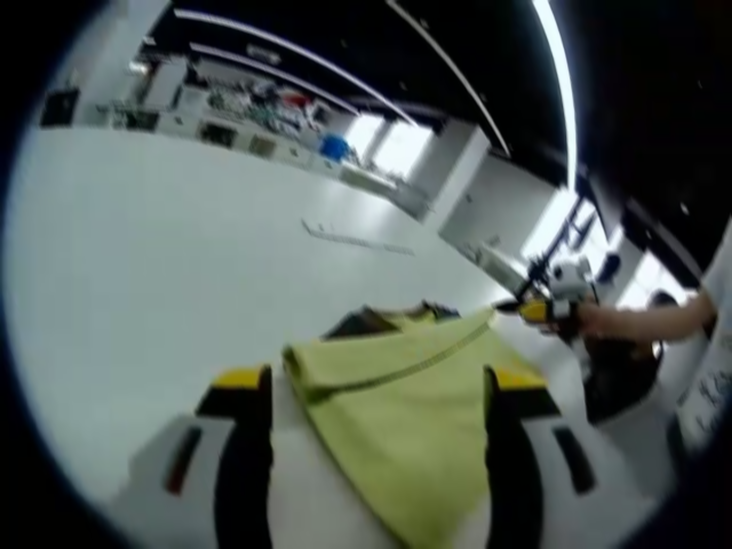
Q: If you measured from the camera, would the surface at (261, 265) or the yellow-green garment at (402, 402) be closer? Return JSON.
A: {"answer": "yellow-green garment at (402, 402)"}
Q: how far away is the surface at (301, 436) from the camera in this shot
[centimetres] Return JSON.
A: {"answer_cm": 11.4}
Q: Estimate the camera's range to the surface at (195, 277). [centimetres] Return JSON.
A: {"answer_cm": 17.2}
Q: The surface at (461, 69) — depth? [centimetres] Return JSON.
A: {"answer_cm": 240.6}
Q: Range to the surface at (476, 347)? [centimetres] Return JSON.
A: {"answer_cm": 31.0}
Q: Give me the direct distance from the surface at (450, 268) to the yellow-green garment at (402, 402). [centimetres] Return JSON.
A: {"answer_cm": 52.8}
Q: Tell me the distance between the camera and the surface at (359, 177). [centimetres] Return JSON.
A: {"answer_cm": 288.9}
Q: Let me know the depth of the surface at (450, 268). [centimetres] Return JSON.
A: {"answer_cm": 65.3}
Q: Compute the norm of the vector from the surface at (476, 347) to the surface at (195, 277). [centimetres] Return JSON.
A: {"answer_cm": 35.1}
